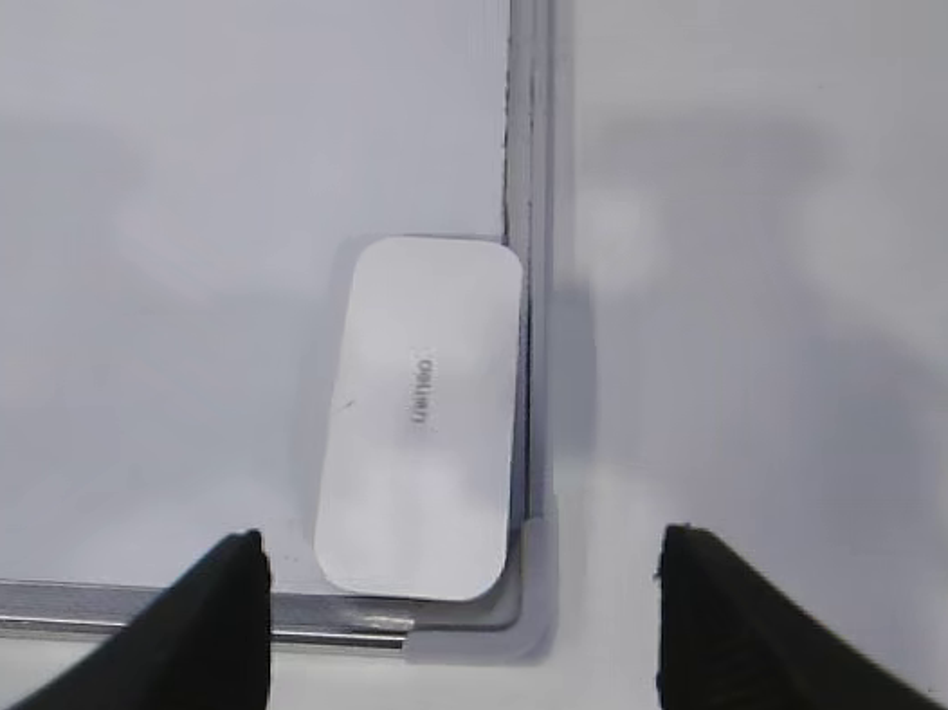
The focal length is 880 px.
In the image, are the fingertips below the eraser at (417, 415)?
Yes.
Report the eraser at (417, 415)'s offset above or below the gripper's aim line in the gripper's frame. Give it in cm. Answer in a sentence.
The up/down move of the end effector in its own frame that lines it up with the eraser at (417, 415) is 5 centimetres down.
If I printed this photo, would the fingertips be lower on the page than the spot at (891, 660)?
No.
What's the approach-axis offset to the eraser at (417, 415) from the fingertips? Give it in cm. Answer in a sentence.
Projected onto the approach axis, the distance from the fingertips to the eraser at (417, 415) comes to 16 centimetres.
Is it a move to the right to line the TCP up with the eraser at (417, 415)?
no
